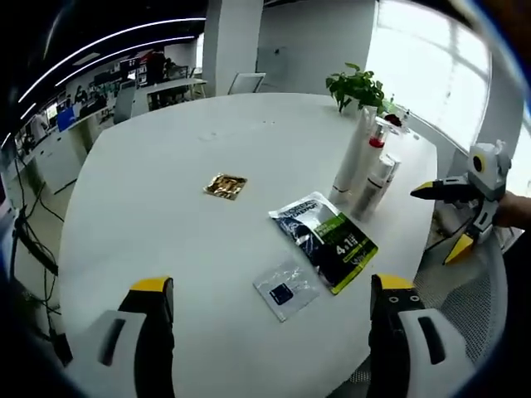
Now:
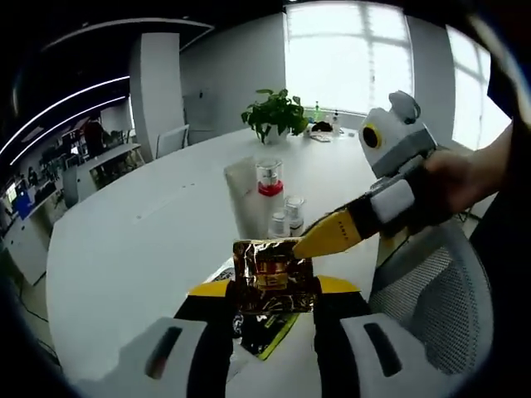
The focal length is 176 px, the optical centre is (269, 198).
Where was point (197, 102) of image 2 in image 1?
[271, 57]
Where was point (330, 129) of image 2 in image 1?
[399, 124]
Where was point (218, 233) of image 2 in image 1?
[302, 169]
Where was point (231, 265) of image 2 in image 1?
[315, 198]
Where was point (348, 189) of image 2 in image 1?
[411, 179]
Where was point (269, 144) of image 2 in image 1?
[345, 115]
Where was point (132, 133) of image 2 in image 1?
[196, 71]
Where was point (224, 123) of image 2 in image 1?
[295, 84]
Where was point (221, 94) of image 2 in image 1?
[299, 57]
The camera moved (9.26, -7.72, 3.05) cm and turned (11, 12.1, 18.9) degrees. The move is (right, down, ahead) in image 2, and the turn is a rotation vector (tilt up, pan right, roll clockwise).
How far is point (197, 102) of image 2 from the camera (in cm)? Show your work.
Match in image 1: (271, 57)
Lens distortion: too large to triangulate
Estimated depth ≈ 293.4 cm
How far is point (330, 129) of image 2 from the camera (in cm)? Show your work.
Match in image 1: (399, 124)
Lens distortion: too large to triangulate
Estimated depth ≈ 136.5 cm
